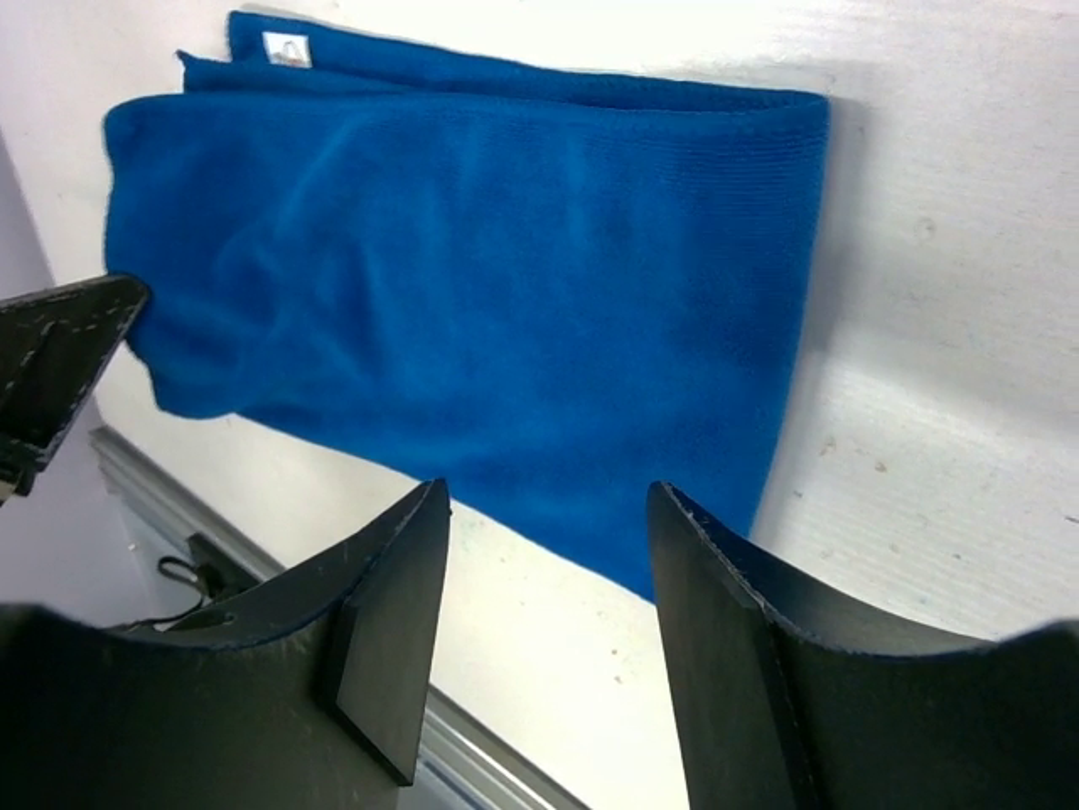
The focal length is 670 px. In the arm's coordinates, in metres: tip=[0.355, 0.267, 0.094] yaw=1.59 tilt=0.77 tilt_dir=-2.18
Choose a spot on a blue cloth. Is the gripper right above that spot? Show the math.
Blue cloth: pixel (511, 279)
Spot straight below the gripper: (688, 396)
Offset right in the picture: about -0.069 m
Offset up in the picture: about 0.024 m
Picture right, in the arm's axes = (cos(yaw), sin(yaw)) = (cos(1.59), sin(1.59)) = (-0.019, 1.000)
Picture up, in the arm's axes = (-sin(yaw), cos(yaw)) = (-1.000, -0.019)
Move = offset right * picture right + offset up * picture up = -0.069 * (-0.019, 1.000) + 0.024 * (-1.000, -0.019) = (-0.023, -0.069) m
Goal = tip + move = (0.355, 0.267) + (-0.023, -0.069) = (0.332, 0.198) m
Length of the move = sqrt((-0.023)^2 + (-0.069)^2) = 0.073 m
Lined up (within 0.02 m)? 0.073 >= 0.02, so no
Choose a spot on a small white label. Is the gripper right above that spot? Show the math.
Small white label: pixel (287, 49)
Spot straight below the gripper: (688, 396)
Offset right in the picture: about -0.187 m
Offset up in the picture: about 0.097 m
Picture right, in the arm's axes = (cos(yaw), sin(yaw)) = (cos(1.59), sin(1.59)) = (-0.019, 1.000)
Picture up, in the arm's axes = (-sin(yaw), cos(yaw)) = (-1.000, -0.019)
Move = offset right * picture right + offset up * picture up = -0.187 * (-0.019, 1.000) + 0.097 * (-1.000, -0.019) = (-0.093, -0.189) m
Goal = tip + move = (0.355, 0.267) + (-0.093, -0.189) = (0.262, 0.078) m
Length of the move = sqrt((-0.093)^2 + (-0.189)^2) = 0.211 m
Lined up (within 0.02 m)? 0.211 >= 0.02, so no
